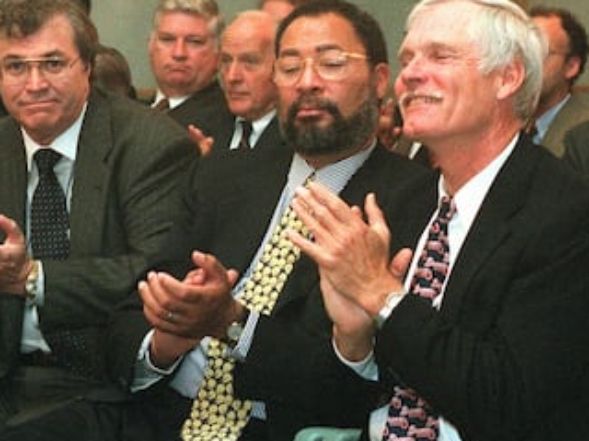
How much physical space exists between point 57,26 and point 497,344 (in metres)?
1.64

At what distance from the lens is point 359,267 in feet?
9.30

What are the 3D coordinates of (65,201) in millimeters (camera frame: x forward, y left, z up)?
(4001, 515, 43)

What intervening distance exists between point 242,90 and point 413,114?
240cm

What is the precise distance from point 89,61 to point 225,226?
0.70m

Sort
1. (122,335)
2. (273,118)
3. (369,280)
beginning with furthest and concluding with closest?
1. (273,118)
2. (122,335)
3. (369,280)

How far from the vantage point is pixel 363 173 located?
3549 millimetres

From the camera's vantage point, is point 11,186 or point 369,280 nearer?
point 369,280

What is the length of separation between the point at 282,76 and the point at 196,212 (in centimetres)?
34

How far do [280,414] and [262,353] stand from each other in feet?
0.68

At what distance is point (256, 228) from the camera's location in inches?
141

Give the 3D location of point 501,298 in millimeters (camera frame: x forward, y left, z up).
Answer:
(2896, -339, -128)

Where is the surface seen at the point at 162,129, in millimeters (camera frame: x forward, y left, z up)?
(4041, 298, 206)

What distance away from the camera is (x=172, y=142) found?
4.01 m

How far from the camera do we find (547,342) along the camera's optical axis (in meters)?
2.82

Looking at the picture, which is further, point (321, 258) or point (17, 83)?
point (17, 83)

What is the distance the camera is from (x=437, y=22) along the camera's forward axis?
311 cm

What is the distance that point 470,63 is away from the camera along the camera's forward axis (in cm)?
307

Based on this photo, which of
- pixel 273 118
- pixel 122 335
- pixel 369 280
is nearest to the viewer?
pixel 369 280

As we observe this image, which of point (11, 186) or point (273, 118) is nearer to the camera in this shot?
point (11, 186)

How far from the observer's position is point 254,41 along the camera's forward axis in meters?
5.56

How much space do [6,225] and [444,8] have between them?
44.2 inches

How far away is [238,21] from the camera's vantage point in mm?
5666
